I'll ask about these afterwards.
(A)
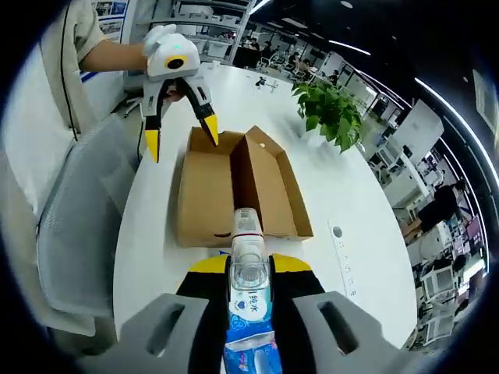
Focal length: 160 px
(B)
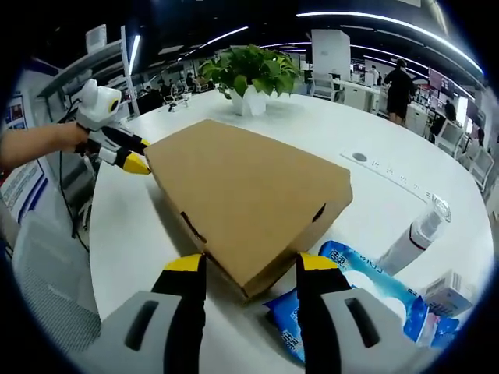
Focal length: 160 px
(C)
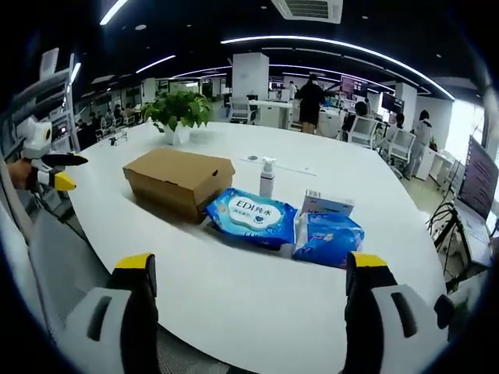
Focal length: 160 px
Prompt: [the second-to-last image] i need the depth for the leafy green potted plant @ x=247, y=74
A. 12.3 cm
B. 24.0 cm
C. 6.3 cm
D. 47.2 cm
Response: D. 47.2 cm

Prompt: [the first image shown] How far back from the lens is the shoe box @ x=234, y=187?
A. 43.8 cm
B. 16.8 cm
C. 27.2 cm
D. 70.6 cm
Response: A. 43.8 cm

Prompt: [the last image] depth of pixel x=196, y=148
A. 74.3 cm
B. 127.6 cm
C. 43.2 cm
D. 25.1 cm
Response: A. 74.3 cm

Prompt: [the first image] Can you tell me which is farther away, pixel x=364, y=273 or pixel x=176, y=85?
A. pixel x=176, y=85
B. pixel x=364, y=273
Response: B. pixel x=364, y=273

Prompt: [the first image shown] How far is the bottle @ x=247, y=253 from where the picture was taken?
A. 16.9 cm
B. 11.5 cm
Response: B. 11.5 cm

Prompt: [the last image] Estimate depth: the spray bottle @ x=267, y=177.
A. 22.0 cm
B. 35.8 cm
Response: B. 35.8 cm

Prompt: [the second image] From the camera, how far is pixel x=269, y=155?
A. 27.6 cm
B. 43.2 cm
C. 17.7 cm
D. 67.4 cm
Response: C. 17.7 cm

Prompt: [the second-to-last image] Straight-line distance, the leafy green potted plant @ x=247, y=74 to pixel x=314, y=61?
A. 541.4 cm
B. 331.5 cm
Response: A. 541.4 cm

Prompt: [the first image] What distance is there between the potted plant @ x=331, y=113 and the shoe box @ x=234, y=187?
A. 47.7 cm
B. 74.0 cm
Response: A. 47.7 cm

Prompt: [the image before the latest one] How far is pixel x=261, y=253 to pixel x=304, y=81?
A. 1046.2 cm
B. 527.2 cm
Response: B. 527.2 cm

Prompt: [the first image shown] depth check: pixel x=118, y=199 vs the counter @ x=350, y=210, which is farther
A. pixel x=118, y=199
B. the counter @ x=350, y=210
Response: B. the counter @ x=350, y=210

